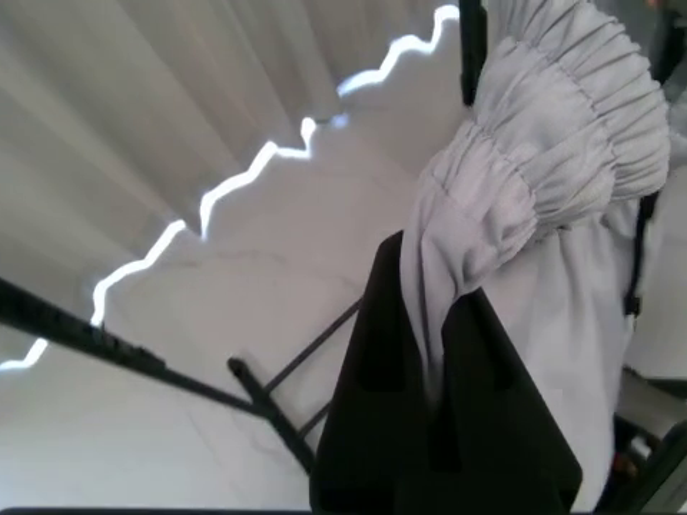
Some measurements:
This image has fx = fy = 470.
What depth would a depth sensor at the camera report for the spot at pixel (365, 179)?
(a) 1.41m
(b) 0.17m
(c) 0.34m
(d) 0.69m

a

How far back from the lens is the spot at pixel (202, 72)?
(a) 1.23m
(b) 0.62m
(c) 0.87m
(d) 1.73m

a

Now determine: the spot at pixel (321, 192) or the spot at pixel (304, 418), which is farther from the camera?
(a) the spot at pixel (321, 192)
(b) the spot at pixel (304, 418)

a

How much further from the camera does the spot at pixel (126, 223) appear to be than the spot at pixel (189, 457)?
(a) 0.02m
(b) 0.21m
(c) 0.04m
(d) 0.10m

b

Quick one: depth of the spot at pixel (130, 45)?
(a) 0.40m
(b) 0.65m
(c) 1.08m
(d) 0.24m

c

